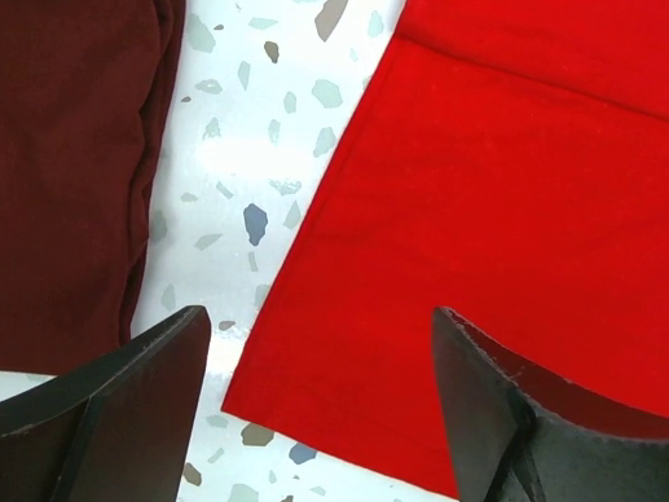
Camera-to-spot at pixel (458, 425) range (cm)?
11.6
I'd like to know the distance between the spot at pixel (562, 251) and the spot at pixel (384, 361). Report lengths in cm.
11.1
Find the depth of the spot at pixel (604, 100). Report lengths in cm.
25.9
